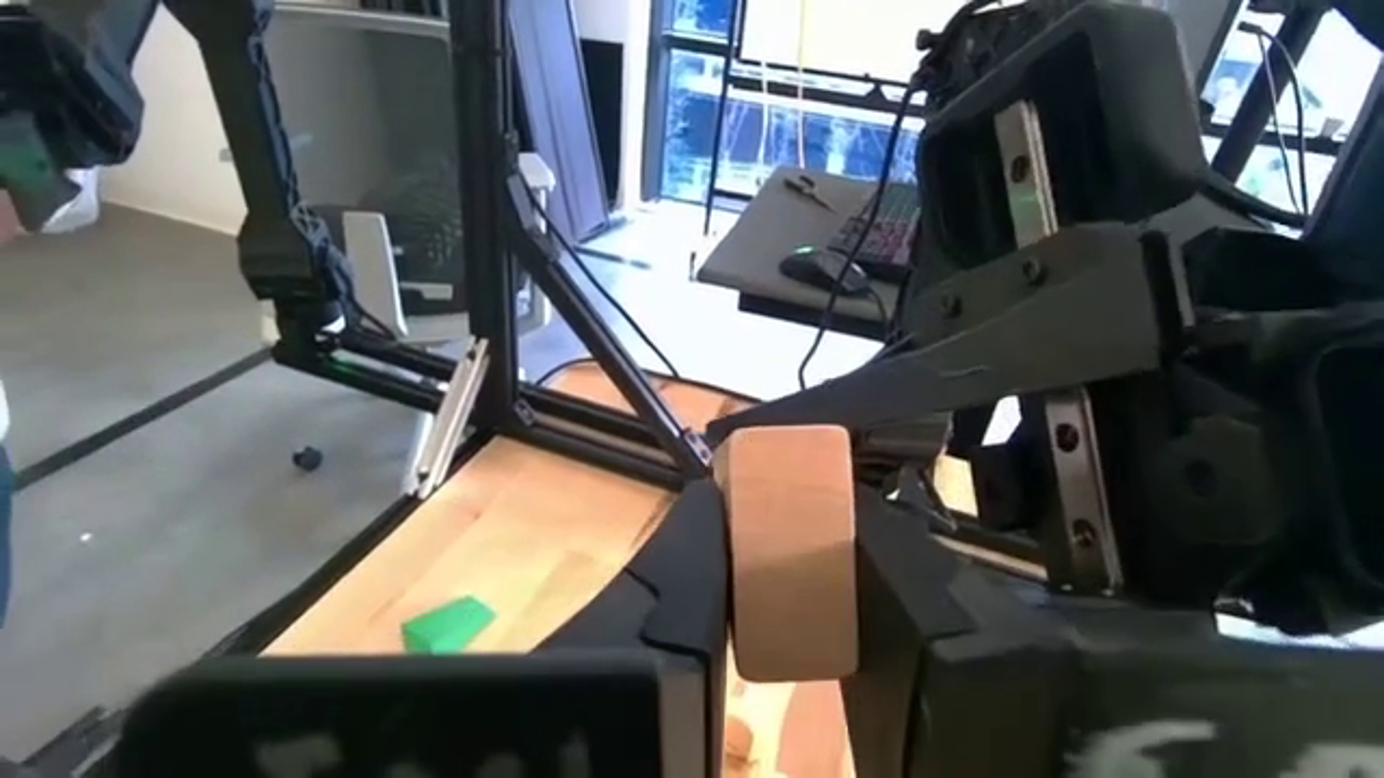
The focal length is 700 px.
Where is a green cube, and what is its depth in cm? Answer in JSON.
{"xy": [440, 634], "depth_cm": 48.9}
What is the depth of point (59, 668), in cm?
128.6
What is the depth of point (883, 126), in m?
3.048
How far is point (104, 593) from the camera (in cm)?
143.1
